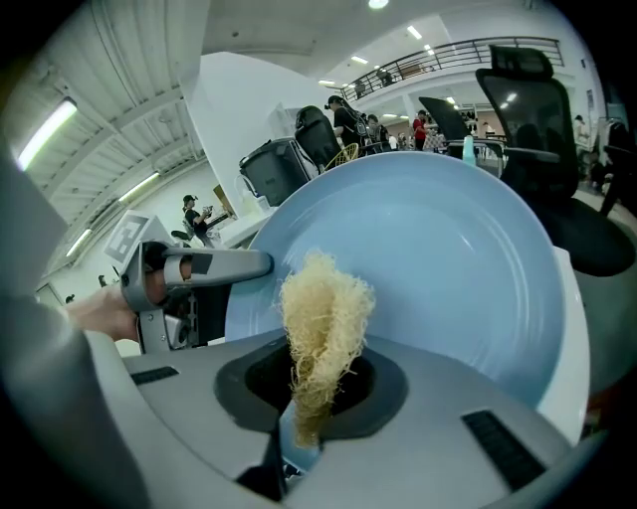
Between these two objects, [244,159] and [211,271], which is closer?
[211,271]

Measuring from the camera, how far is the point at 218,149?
1247mm

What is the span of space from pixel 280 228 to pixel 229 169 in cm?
177.7

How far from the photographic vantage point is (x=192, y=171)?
3381 millimetres

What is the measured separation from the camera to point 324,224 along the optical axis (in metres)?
0.159

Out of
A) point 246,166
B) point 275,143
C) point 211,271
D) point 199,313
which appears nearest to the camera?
point 211,271

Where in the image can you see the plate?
(449, 259)

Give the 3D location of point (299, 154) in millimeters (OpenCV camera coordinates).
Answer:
(-190, -1016, 1369)

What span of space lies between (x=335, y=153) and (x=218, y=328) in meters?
1.310

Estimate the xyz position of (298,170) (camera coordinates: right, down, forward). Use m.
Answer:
(-0.195, -0.828, 1.374)

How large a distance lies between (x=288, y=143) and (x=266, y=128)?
4.959 feet

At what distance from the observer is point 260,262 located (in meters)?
0.138

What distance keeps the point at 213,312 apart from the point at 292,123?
10.269ft

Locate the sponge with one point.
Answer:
(321, 327)

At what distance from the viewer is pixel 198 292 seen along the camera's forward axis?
143 mm

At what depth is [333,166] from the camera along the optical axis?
113.2cm

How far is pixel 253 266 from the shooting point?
134 millimetres

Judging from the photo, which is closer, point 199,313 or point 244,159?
point 199,313

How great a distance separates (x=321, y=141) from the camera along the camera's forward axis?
1050 millimetres
